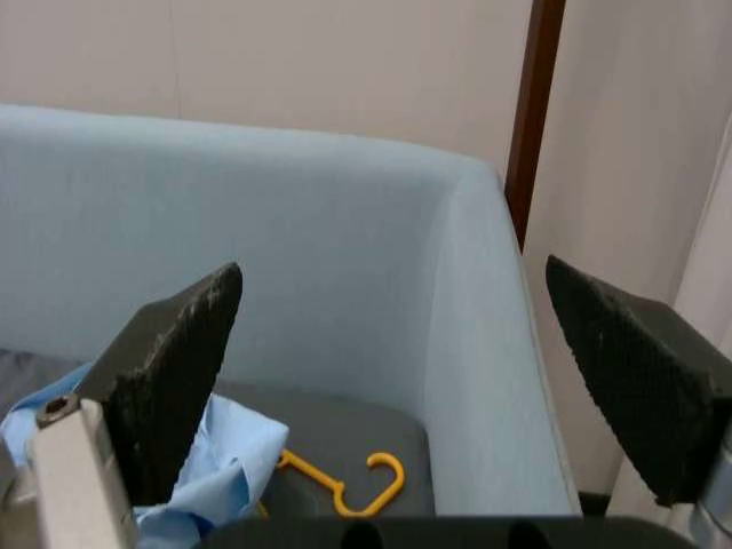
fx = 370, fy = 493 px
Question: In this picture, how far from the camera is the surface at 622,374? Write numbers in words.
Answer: four inches

